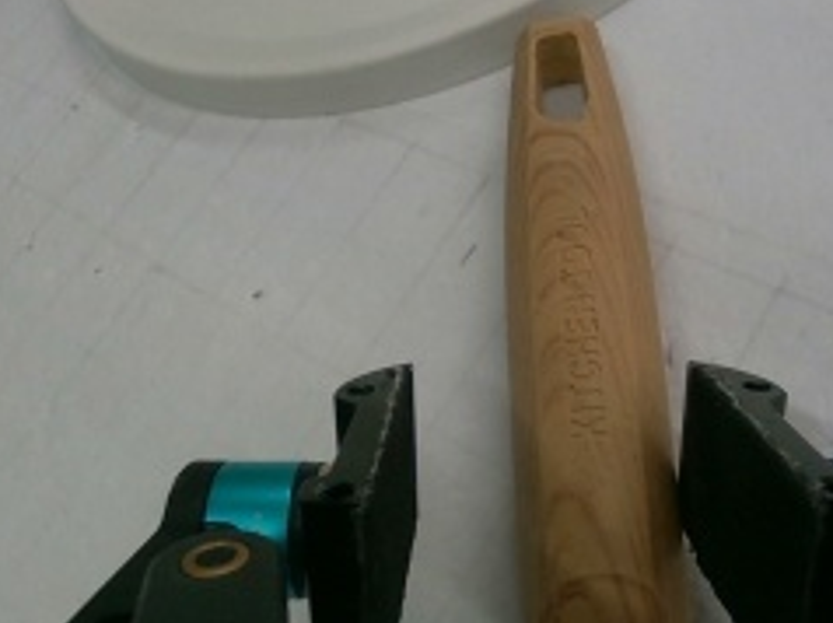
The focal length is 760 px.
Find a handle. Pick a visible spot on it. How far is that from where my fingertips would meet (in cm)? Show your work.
Where the fingertips would meet: pixel (531, 442), depth ≈ 11.2 cm
Handle: pixel (593, 446), depth ≈ 10.2 cm
Ahead = object depth - fingertip depth = 10.2 - 11.2 = -1.0 cm
Right of the fingertips ≈ 0.7 cm
Down from the fingertips ≈ 0.0 cm
Distance = sqrt(ahead^2 + right^2 + down^2) = sqrt((-1.0)^2 + 0.7^2 + 0.0^2) = 1.2 cm
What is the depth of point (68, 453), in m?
0.154
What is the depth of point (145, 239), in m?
0.168
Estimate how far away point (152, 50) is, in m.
0.172
